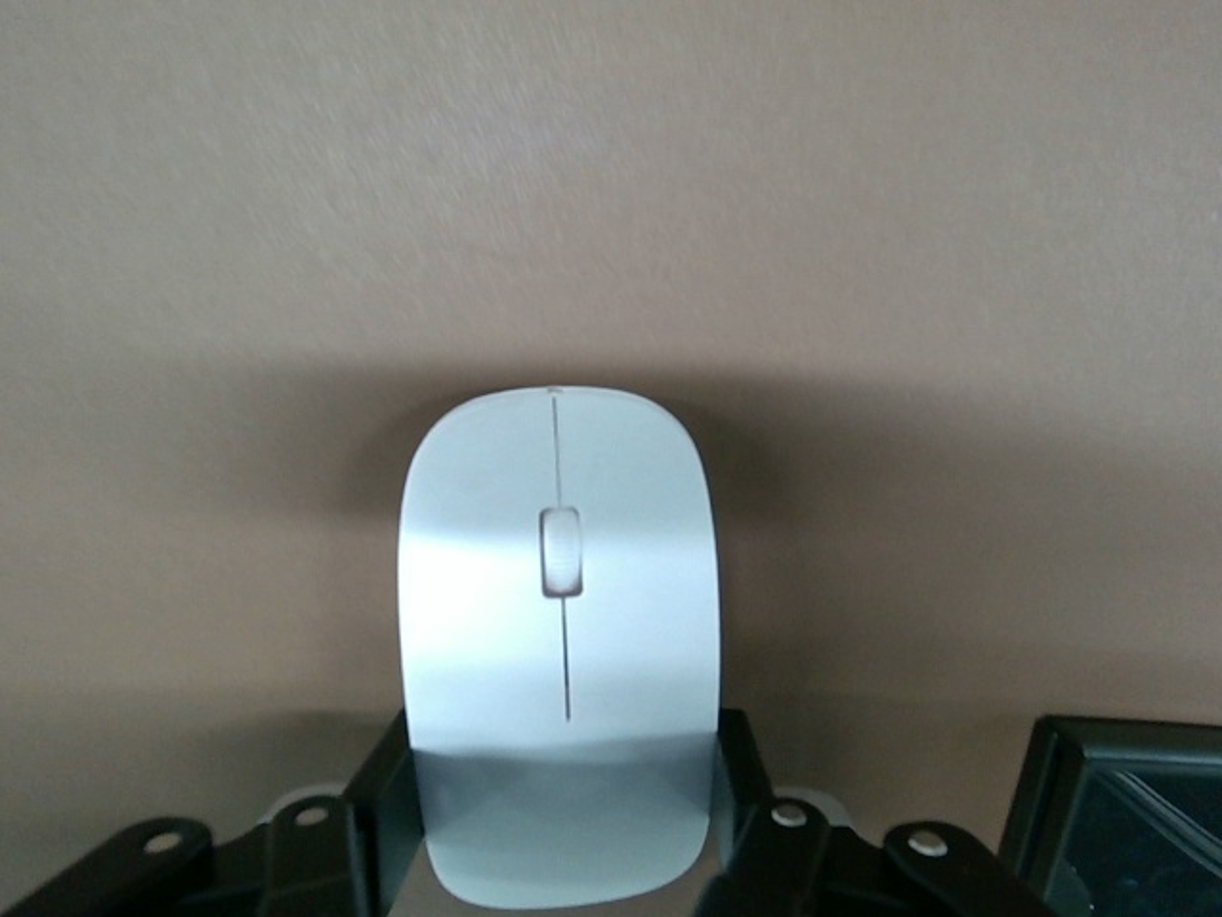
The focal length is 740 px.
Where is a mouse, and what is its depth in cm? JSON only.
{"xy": [562, 619], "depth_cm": 13.1}
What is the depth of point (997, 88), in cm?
13.6
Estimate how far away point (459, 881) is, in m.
0.142
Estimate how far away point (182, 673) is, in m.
0.144
